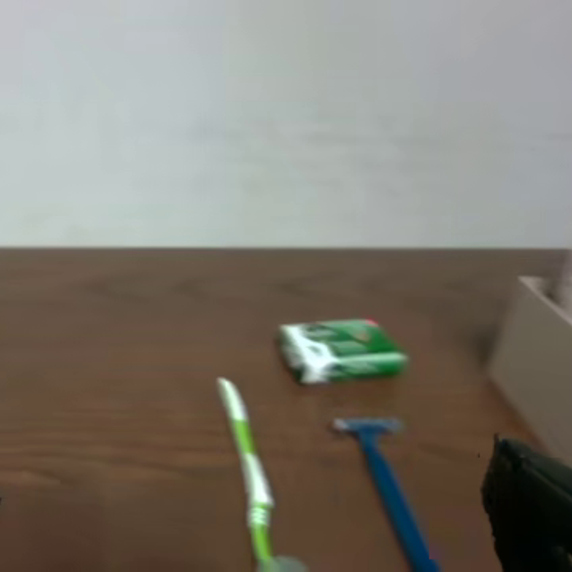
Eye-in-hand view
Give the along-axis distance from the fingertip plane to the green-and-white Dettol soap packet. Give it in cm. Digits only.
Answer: 27.4
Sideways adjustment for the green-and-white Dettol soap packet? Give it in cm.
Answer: 8.8 right
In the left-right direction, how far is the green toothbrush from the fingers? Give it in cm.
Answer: 1.6 right
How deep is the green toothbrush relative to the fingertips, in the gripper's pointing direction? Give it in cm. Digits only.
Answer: 15.5
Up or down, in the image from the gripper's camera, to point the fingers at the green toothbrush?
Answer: down
